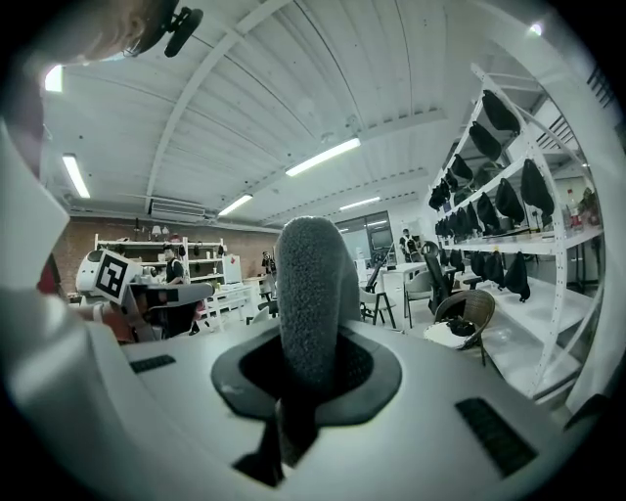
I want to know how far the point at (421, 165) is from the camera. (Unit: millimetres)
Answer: It's 2751 millimetres away.
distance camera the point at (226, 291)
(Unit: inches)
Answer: The camera is 92.3 inches from the point at (226, 291).
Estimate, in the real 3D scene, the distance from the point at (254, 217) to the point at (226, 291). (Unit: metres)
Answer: roughly 3.328 metres
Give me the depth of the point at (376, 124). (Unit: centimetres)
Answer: Depth: 170.6 centimetres.
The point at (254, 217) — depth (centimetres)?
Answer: About 508.4 centimetres from the camera.
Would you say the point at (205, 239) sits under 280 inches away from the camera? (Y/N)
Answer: Y.
